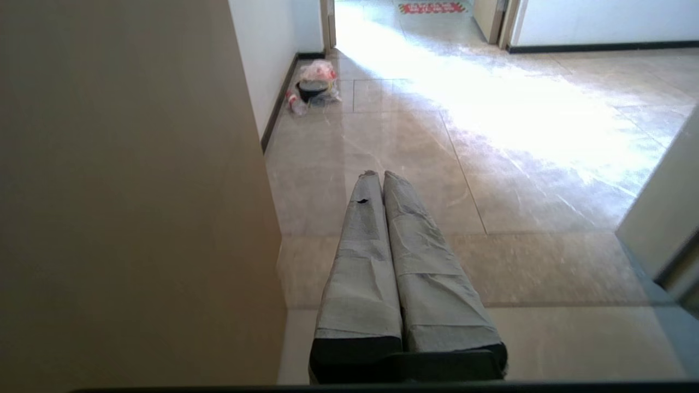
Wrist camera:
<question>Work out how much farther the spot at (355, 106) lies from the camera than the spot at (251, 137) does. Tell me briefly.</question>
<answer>The gap is 43.6in.</answer>
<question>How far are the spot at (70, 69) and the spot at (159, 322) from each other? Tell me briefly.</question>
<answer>roughly 8.9in</answer>
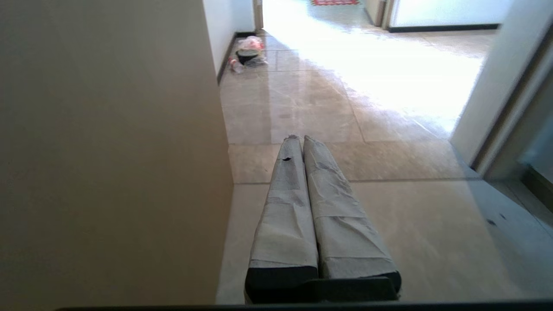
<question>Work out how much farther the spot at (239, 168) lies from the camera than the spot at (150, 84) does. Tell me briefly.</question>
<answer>The gap is 28.5in.</answer>
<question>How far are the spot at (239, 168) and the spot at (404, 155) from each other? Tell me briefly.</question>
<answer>roughly 27.1in</answer>
